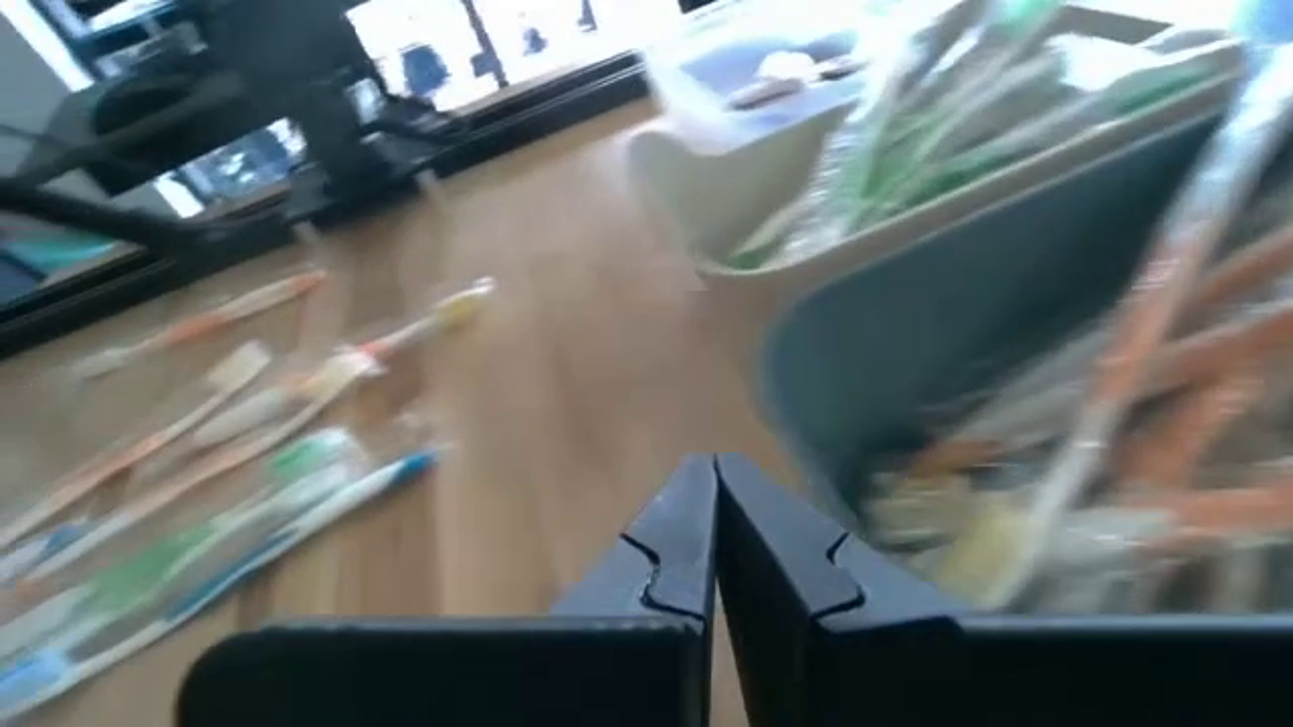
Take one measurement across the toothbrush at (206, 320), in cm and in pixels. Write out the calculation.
Actual size ≈ 20.0 cm
Edge pixels: (73, 374), (327, 273)
Size in pixels = √((327 - 73)² + (374 - 273)²) = 273 px
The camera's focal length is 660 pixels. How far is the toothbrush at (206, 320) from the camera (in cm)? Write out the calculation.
Distance from the camera = focal length × actual size / size in pixels = 660 × 20.0 / 273 = 48.4 cm
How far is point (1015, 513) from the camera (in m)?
0.160
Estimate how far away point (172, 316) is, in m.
0.499
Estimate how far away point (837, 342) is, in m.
0.183
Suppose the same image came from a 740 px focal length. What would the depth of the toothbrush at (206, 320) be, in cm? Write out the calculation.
Distance from the camera = focal length × actual size / size in pixels = 740 × 20.0 / 273 = 54.2 cm
